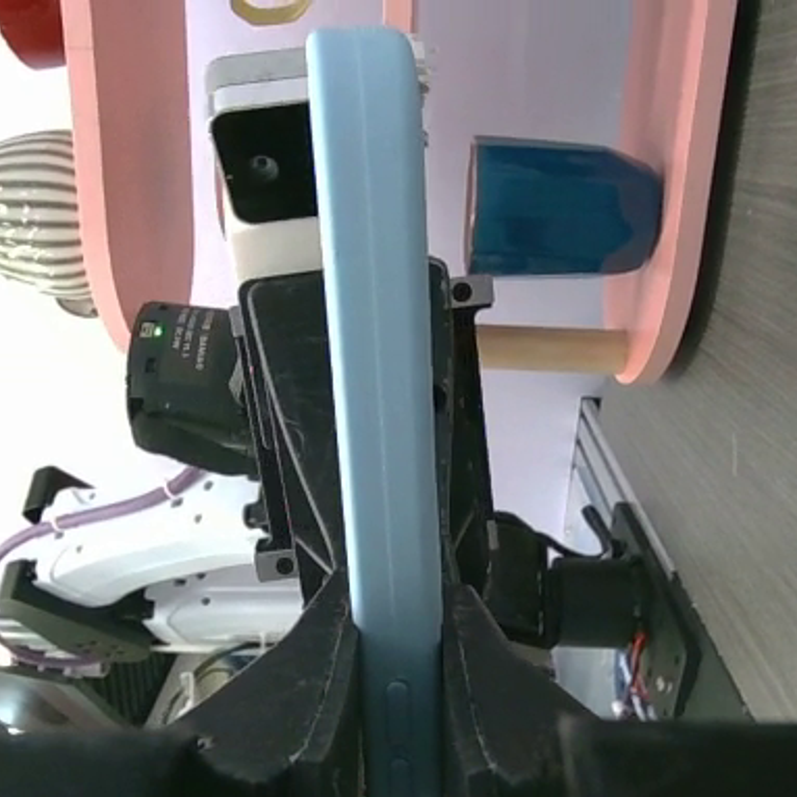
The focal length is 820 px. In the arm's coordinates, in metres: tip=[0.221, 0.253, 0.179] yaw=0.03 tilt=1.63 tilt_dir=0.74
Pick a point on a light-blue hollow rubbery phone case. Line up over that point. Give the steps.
Light-blue hollow rubbery phone case: at (367, 136)
Spot straight below the gripper: right of the picture
Offset right in the picture ~ 0.057 m (measured parallel to the ground, though from here the point appears left of the landing spot)
Offset up in the picture ~ -0.061 m
Picture right, in the arm's axes = (cos(yaw), sin(yaw)) = (cos(0.03), sin(0.03)) = (1.000, 0.030)
Picture up, in the arm's axes = (-sin(yaw), cos(yaw)) = (-0.030, 1.000)
Move = offset right * picture right + offset up * picture up = 0.057 * (1.000, 0.030) + (-0.061) * (-0.030, 1.000) = (0.059, -0.059) m
Target = tip + move = (0.221, 0.253) + (0.059, -0.059) = (0.280, 0.194) m
Length of the move = sqrt(0.059**2 + (-0.059)**2) = 0.083 m
Lined up before moving (within 0.02 m)? 0.083 >= 0.02, so no
